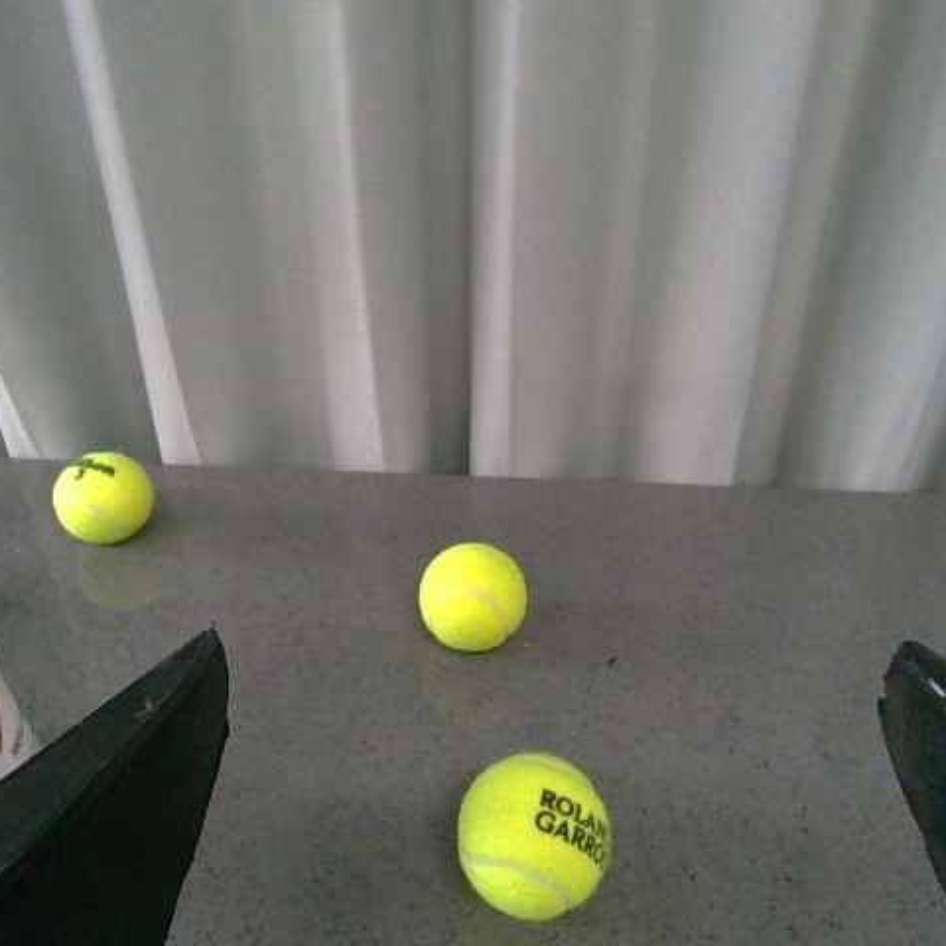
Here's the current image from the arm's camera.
* **the ball at (537, 836) width, estimated:** 2.6 inches.
